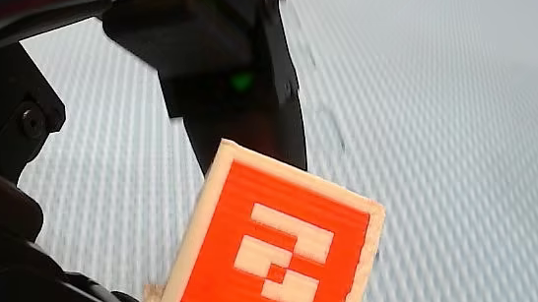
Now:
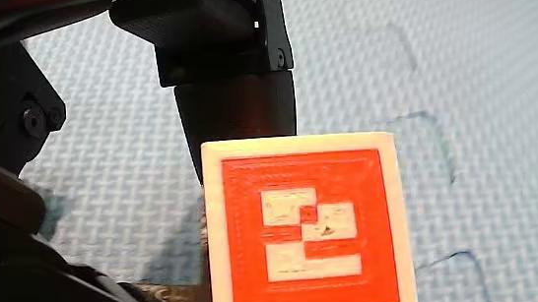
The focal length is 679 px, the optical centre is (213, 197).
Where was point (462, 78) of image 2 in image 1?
[390, 156]
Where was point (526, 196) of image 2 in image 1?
[449, 267]
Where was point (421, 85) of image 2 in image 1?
[349, 165]
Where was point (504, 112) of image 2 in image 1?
[429, 188]
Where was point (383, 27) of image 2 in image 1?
[315, 107]
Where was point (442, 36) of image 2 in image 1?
[372, 115]
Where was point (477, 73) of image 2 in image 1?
[405, 150]
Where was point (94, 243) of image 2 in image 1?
hidden
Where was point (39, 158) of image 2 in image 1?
hidden
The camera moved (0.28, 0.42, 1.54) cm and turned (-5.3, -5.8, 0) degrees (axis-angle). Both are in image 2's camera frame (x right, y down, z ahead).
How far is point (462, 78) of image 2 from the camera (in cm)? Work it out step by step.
Match in image 1: (390, 156)
Lens distortion: too large to triangulate
Depth by eye ≈ 21.3 cm
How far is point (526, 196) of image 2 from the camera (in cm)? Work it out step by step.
Match in image 1: (449, 267)
Lens distortion: too large to triangulate
Depth by eye ≈ 16.8 cm
